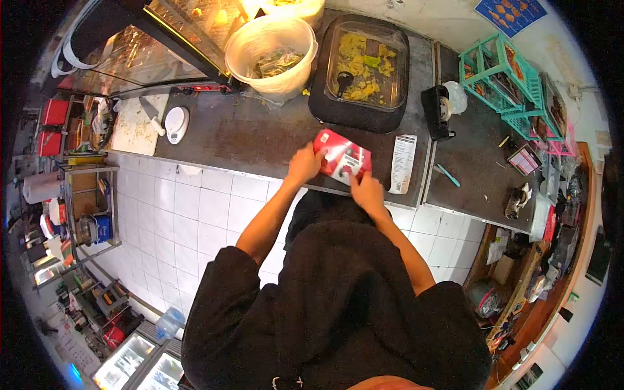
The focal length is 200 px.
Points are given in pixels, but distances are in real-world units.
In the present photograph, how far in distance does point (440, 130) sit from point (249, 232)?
73.1 cm

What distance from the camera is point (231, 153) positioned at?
655 mm

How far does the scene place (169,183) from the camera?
1.40 meters

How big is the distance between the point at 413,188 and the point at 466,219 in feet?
4.26

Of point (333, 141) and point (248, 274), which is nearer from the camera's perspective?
point (248, 274)

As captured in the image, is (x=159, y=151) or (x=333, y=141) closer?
(x=333, y=141)

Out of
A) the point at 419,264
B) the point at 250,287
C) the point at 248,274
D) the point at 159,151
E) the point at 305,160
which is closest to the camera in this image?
the point at 250,287

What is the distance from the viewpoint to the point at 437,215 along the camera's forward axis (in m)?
1.46

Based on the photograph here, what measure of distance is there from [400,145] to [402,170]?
0.292 feet

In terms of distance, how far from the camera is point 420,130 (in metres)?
0.62

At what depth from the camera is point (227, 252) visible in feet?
1.24

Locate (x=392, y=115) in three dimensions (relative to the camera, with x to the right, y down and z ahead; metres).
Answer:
(0.280, -0.295, 0.616)

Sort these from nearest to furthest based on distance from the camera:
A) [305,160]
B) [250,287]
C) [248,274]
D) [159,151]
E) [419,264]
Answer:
[250,287]
[248,274]
[419,264]
[305,160]
[159,151]

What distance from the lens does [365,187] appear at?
0.53 meters

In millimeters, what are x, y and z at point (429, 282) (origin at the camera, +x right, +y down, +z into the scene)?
(279, 196, 385)

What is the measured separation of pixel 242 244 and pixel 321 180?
0.36 meters

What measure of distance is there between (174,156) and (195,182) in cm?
84.7

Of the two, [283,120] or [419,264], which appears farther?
[283,120]

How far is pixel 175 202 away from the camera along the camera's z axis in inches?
56.20

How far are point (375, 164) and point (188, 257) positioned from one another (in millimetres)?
1736

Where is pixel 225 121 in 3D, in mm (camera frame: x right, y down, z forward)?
(-319, -286, 643)

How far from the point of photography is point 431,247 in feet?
4.80

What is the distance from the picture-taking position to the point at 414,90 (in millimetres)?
596
